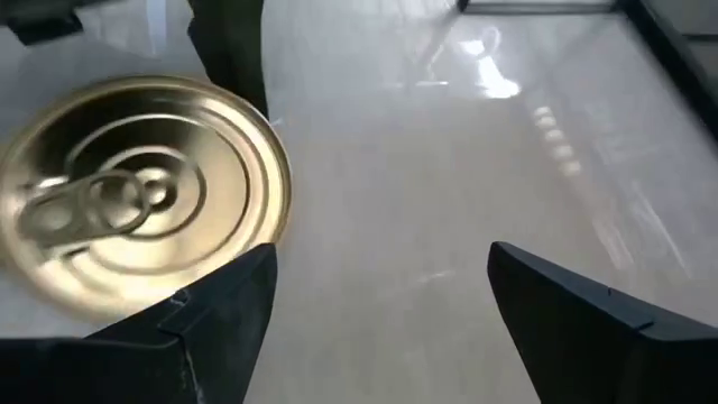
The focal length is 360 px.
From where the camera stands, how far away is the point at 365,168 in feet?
0.65

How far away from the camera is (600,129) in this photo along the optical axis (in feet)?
0.92

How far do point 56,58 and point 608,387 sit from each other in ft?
0.77

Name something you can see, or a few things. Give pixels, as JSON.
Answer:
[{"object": "can", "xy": [140, 202]}]

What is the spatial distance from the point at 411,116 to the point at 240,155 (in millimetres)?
114

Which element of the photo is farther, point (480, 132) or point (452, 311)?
point (480, 132)

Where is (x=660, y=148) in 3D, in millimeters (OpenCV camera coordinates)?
(250, -44, 297)

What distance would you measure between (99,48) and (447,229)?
197 millimetres

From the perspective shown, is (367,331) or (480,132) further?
(480,132)

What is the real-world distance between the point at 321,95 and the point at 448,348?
148 mm

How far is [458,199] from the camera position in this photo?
8.25 inches

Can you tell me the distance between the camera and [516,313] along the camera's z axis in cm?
9.2

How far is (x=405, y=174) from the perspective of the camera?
0.20 meters

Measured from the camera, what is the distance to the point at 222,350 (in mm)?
70

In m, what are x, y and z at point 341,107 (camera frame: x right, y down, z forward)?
(-0.009, -0.054, 0.209)

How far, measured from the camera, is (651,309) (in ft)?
0.22

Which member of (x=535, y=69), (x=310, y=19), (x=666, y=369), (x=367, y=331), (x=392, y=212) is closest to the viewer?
(x=666, y=369)

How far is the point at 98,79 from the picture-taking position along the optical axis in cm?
17.0
